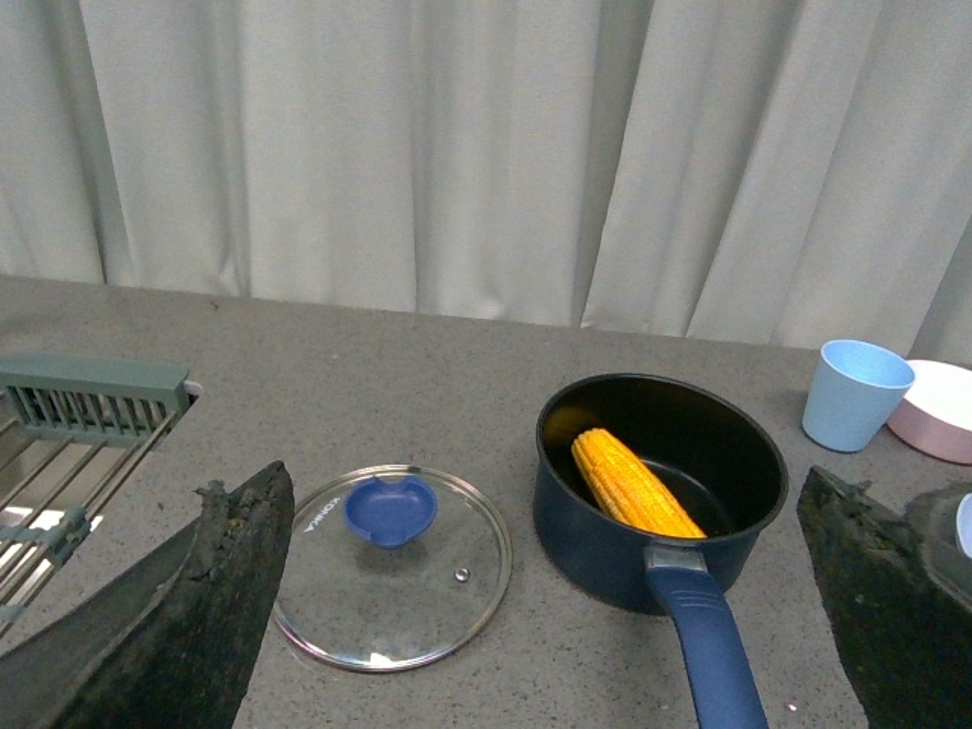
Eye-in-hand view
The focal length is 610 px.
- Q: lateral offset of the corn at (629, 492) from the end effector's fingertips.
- From here, 8.8 centimetres right.
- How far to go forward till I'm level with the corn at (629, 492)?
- 23.6 centimetres forward.
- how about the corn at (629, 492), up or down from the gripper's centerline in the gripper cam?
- Direction: down.
